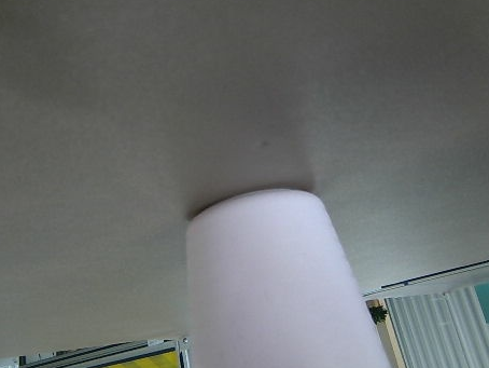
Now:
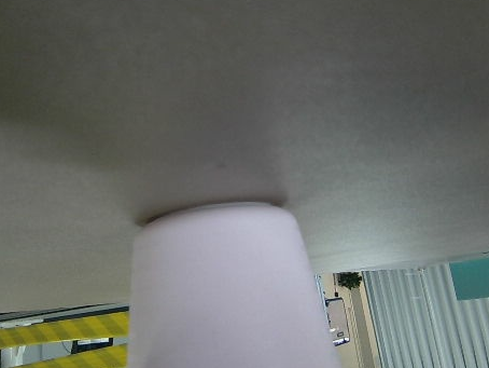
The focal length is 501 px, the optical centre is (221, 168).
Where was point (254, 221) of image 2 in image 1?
[288, 203]
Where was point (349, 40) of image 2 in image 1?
[358, 23]
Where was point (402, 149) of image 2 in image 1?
[406, 123]
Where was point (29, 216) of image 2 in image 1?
[105, 207]
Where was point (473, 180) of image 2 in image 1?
[473, 160]
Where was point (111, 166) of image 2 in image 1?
[181, 147]
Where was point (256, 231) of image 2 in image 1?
[291, 211]
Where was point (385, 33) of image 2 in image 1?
[381, 17]
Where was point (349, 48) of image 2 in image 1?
[358, 29]
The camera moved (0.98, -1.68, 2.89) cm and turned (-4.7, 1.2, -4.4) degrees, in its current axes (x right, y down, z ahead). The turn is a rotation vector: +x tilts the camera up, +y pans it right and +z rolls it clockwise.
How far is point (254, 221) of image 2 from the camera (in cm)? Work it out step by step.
Match in image 1: (288, 203)
Lens distortion: small
Corrected for the turn = (288, 203) rotated by (4.7, -1.2, 4.4) degrees = (276, 166)
Parallax in y = 166 − 221 = -55 px
Pixels from centre = 166 − 168 = -2 px
Depth = (focal length × move down − pixels from centre × move ahead) / parallax = (501 × (-1.68) − (-2) × 2.89) / (-55) = (-841.68 − (-5.78)) / (-55) = -835.9 / (-55) = 15.2 cm
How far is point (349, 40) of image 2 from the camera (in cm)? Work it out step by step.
Match in image 1: (358, 23)
Lens distortion: small
Corrected for the turn = (358, 23) rotated by (4.7, -1.2, 4.4) degrees = (363, -11)
Parallax in y = -11 − 40 = -51 px
Pixels from centre = -11 − 168 = -179 px
Depth = (focal length × move down − pixels from centre × move ahead) / parallax = (501 × (-1.68) − (-179) × 2.89) / (-51) = (-841.68 − (-517.31)) / (-51) = -324.37 / (-51) = 6.4 cm
